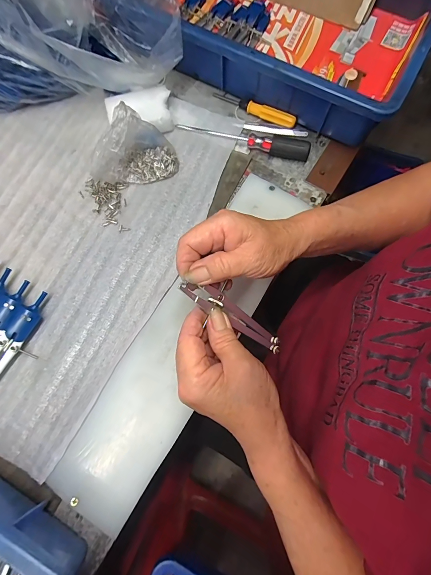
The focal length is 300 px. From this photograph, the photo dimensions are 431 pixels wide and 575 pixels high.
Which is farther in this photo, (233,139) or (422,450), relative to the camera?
(233,139)

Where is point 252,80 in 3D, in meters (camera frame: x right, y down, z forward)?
(0.046, -0.261, 0.373)

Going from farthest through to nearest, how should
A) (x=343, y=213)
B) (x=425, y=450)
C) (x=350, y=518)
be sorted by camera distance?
1. (x=343, y=213)
2. (x=350, y=518)
3. (x=425, y=450)

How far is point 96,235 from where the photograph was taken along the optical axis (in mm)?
358

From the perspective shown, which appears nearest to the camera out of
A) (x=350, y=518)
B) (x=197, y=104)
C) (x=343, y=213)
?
(x=350, y=518)

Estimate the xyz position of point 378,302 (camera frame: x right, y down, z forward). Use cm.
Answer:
(12.4, 1.1, 22.6)

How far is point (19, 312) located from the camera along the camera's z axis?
31.3 centimetres

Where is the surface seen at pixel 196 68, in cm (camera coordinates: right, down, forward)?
(-2.6, -29.9, 40.5)

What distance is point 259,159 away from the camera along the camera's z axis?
15.58 inches

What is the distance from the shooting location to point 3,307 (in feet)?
1.028

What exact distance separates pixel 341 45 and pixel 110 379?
1.831 ft

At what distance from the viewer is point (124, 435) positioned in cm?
28.5

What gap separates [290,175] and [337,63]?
0.201 meters

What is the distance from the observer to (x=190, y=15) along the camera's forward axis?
455 millimetres

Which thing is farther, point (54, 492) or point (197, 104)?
point (197, 104)

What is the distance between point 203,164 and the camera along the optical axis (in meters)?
0.385

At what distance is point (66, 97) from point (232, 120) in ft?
0.759

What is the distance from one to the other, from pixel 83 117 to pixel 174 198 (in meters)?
0.176

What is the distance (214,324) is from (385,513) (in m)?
0.157

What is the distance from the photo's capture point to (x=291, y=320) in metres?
0.404

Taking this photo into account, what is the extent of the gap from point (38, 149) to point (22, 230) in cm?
11.9

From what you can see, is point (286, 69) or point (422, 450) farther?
point (286, 69)

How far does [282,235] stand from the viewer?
237 millimetres
